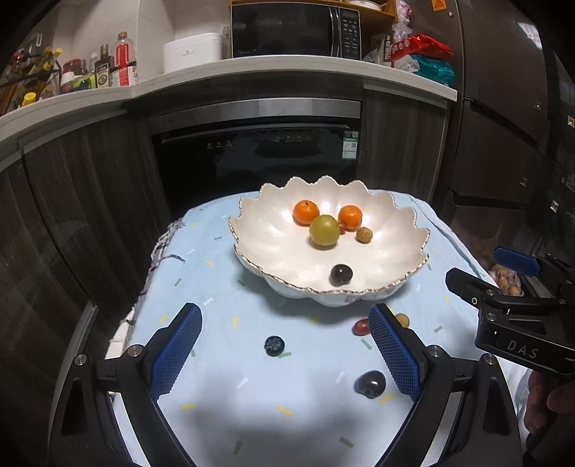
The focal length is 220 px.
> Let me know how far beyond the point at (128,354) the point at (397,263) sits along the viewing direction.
Around 8.8 in, I think.
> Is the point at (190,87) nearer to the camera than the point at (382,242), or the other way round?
the point at (382,242)
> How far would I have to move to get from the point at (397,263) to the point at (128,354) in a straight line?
Around 12.4 in, point to point.
